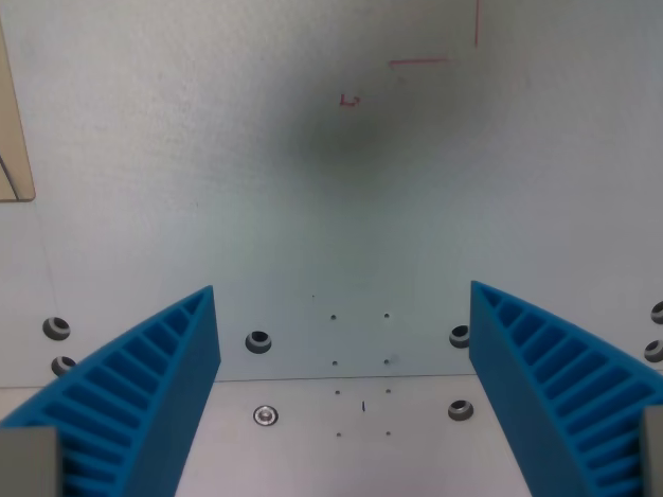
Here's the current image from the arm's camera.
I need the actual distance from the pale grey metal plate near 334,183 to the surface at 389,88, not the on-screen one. 5.1 cm
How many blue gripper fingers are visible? Two.
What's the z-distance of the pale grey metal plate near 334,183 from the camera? 30.6 cm
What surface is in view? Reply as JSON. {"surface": "pale grey panel with holes"}
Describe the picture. Two blue ribbed gripper fingers reach over a mostly bare, pale grey surface with holes, a few red marks and a tan flat object at the left edge.
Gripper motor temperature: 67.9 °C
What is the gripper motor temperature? The gripper motor temperature is 67.9 °C.
